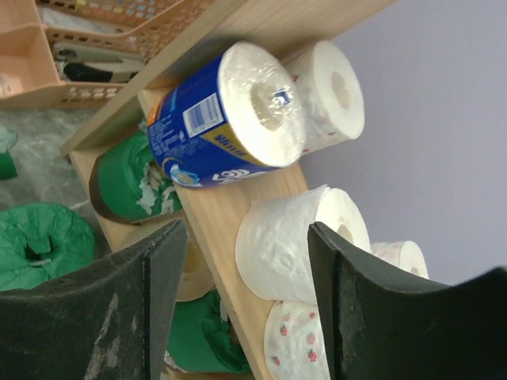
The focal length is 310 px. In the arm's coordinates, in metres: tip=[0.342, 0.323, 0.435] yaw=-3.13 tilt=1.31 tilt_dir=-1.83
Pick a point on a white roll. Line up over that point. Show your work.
White roll: pixel (272, 245)
Where the gripper would land: (65, 258)
Gap right in the picture ≈ 0.119 m
Gap up in the picture ≈ 0.009 m
Picture right, in the arm's axes = (cos(yaw), sin(yaw)) = (cos(-3.13), sin(-3.13)) = (-1.000, -0.012)
Picture up, in the arm's axes = (-sin(yaw), cos(yaw)) = (0.012, -1.000)
Move = gap right × picture right + gap up × picture up = 0.119 × (-1.000, -0.012) + 0.009 × (0.012, -1.000) = (-0.119, -0.010) m
Target = tip + move = (0.342, 0.323) + (-0.119, -0.010) = (0.223, 0.313) m
Distance to move = √((-0.119)² + (-0.010)²) = 0.119 m
Lined up before the move (within 0.02 m)? 0.119 ≥ 0.02, so no
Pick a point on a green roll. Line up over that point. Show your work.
Green roll: pixel (46, 241)
Where the gripper would land: (65, 258)
Gap right in the picture ≈ -0.022 m
Gap up in the picture ≈ 0.017 m
Picture right, in the arm's axes = (cos(yaw), sin(yaw)) = (cos(-3.13), sin(-3.13)) = (-1.000, -0.012)
Picture up, in the arm's axes = (-sin(yaw), cos(yaw)) = (0.012, -1.000)
Move = gap right × picture right + gap up × picture up = -0.022 × (-1.000, -0.012) + 0.017 × (0.012, -1.000) = (0.022, -0.017) m
Target = tip + move = (0.342, 0.323) + (0.022, -0.017) = (0.364, 0.306) m
Distance to move = √(0.022² + (-0.017)²) = 0.028 m
Lined up before the move (within 0.02 m)? 0.028 ≥ 0.02, so no
